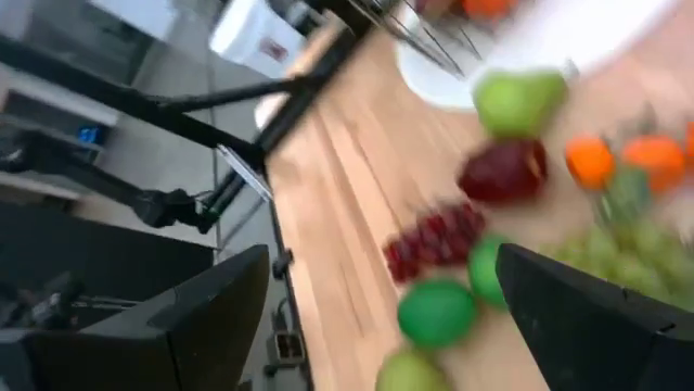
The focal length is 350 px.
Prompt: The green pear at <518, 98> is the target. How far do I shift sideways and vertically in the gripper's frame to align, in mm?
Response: Right: 150 millimeters; up: 27 millimeters.

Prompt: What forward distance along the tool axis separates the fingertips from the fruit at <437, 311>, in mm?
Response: 178 millimeters.

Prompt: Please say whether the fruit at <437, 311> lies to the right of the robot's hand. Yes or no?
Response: Yes.

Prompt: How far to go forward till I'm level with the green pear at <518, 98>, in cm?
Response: 24.6 centimeters.

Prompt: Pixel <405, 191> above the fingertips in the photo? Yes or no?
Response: Yes.

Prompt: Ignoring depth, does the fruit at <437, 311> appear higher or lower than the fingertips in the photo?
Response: Lower.

